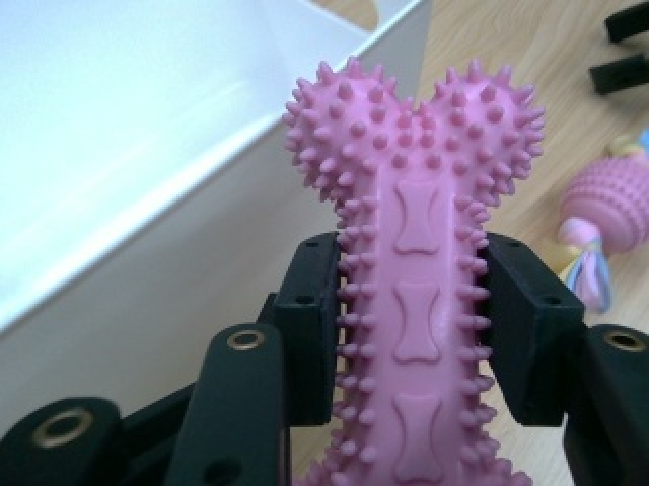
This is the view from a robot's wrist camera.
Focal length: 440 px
Taking the spot at <272, 203> as the reference, how far behind it is the white bin at <88, 122> in depth (centimeters)?
11.7 cm.
Please estimate how far the ball toy at <615, 203> lies from the pink spiky bone toy at <418, 233>. Give it in centimeters.
20.4 cm.
For the ball toy at <615, 203> and the pink spiky bone toy at <418, 233>, whose distance to the camera is larger?
The ball toy.
How long would a straight line from the spot at <29, 327> to the white bin at <88, 122> be (centimeters)?
21.1 cm.
Along the viewing direction, how far away is the spot at <319, 146> (centimeters)?
9.2 cm.
In this picture, how far from the camera is the spot at <240, 241> (centimeters)?
17.2 cm.
